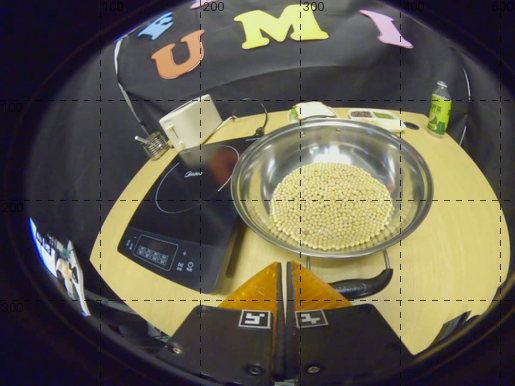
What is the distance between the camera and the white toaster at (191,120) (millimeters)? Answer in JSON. {"value_mm": 468}
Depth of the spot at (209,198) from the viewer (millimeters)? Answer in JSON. {"value_mm": 263}
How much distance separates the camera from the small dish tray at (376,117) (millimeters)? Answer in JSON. {"value_mm": 372}
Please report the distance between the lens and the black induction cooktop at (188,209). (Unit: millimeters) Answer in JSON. {"value_mm": 257}
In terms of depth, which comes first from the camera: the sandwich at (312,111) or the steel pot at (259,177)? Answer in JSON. {"value": "steel pot"}
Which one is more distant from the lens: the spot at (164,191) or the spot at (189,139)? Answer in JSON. {"value": "spot at (189,139)"}
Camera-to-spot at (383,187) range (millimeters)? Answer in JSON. {"value_mm": 218}
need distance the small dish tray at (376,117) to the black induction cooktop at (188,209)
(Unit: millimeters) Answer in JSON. {"value_mm": 546}
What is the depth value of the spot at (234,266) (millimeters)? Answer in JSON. {"value_mm": 221}
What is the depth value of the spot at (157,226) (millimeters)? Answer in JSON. {"value_mm": 249}
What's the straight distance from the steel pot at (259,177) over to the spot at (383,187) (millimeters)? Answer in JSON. {"value_mm": 203}
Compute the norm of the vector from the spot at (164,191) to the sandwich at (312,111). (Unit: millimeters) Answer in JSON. {"value_mm": 462}
